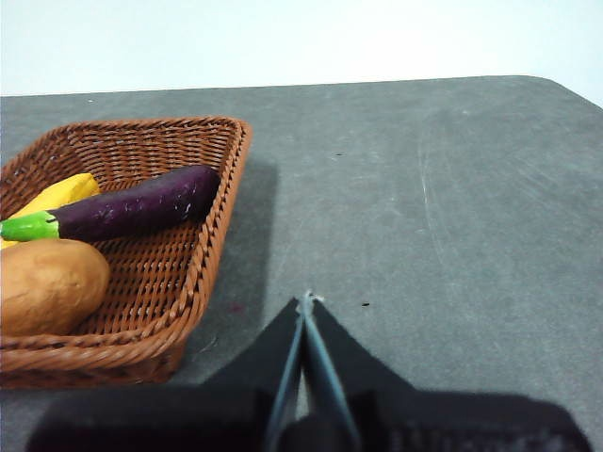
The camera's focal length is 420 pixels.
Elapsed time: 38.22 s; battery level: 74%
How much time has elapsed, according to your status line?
38.22 s
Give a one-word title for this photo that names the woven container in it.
Basket
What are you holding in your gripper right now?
Nothing
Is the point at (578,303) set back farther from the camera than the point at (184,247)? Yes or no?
no
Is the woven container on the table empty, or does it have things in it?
It has things in it
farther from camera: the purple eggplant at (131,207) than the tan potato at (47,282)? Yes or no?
yes
